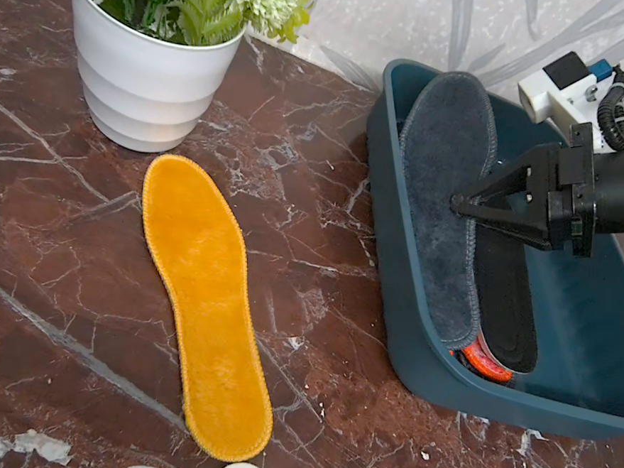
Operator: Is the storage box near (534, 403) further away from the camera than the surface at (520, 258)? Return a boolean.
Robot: false
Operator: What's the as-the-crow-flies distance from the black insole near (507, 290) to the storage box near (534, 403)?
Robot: 13.6 cm
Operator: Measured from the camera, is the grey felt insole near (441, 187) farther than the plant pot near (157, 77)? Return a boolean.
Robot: true
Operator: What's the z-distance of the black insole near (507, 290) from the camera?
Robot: 45.7 cm
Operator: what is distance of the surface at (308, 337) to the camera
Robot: 37.1 cm
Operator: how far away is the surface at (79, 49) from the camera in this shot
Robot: 33.5 cm
